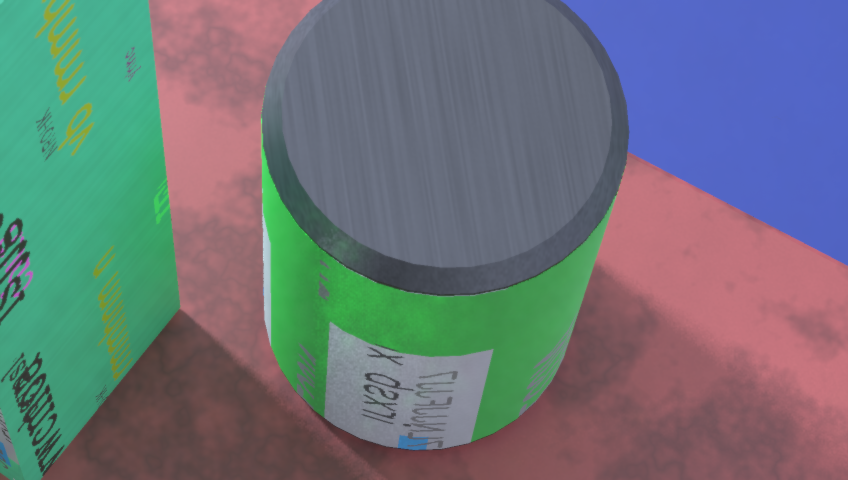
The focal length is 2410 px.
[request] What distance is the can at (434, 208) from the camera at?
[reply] 473 millimetres
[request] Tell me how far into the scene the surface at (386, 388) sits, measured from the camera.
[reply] 526 millimetres
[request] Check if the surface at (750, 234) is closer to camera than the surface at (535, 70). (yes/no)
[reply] No
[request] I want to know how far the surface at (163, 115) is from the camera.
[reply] 598 millimetres
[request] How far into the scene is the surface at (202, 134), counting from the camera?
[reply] 597 millimetres
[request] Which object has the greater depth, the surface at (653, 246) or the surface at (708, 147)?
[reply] The surface at (708, 147)
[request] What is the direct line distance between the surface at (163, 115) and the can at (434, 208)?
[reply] 144 millimetres
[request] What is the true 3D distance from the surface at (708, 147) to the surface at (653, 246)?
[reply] 899 millimetres
